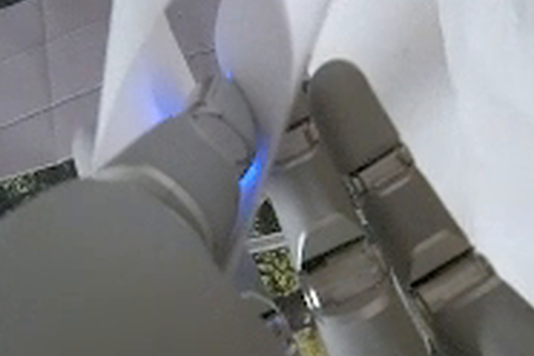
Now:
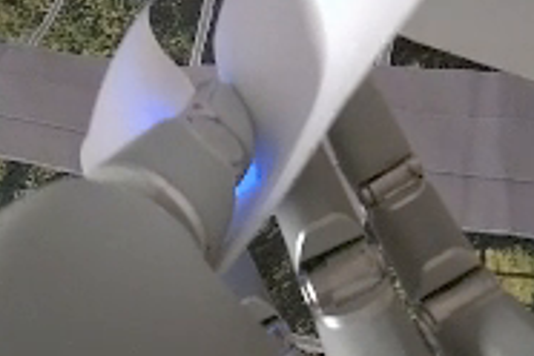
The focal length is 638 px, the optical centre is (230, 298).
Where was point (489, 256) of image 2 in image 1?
hidden
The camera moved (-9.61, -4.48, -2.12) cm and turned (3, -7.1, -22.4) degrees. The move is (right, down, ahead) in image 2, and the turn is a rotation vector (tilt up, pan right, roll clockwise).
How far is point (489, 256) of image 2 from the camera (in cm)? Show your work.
Same point in image 1: hidden, so can't triangulate
Estimated depth ≈ 53.2 cm
